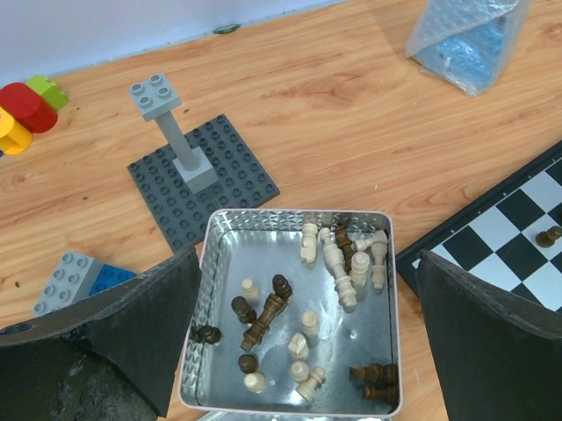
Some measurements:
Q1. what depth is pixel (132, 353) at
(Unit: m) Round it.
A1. 0.10 m from the camera.

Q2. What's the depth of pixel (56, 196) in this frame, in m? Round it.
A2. It's about 0.45 m away.

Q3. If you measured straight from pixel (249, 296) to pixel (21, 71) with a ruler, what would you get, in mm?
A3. About 450 mm apart.

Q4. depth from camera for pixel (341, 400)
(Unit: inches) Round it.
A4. 13 in from the camera.

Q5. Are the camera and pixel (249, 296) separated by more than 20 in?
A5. No

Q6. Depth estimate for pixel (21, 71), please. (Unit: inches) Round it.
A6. It's about 21 in away.

